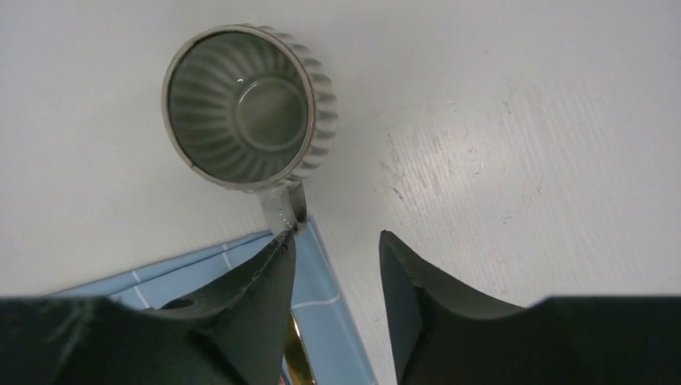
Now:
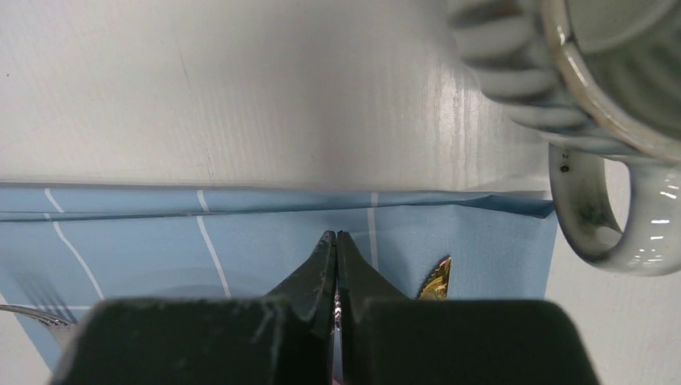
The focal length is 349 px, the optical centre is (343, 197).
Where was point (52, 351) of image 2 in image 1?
out of view
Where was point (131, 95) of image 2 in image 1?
[89, 229]
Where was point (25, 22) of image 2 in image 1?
[33, 208]
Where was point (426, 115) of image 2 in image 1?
[234, 196]
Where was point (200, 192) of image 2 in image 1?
[134, 272]
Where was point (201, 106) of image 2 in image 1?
[126, 224]
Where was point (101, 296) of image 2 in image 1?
hidden
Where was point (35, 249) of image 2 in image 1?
hidden
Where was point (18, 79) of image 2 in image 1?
[30, 237]
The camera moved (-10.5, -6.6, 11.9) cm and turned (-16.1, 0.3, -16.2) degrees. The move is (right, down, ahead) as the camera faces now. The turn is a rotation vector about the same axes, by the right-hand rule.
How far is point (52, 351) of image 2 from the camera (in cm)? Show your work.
In image 1: out of view, so can't triangulate
Estimated depth ≈ 23.7 cm
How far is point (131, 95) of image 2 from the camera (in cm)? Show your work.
In image 1: (89, 229)
Lens distortion: small
With the camera's turn undone = (89, 229) rotated by (16.1, -0.3, 16.2) degrees = (90, 54)
Shift in x = 90 - 131 = -41 px
Pixels from centre = 90 - 343 = -253 px
Depth = (focal length · move right - pixels from centre · move ahead) / shift = (349 · (-10.5) - (-253) · 11.9) / (-41) = (-3664.5 - (-3010.7)) / (-41) = -653.8 / (-41) = 15.9 cm
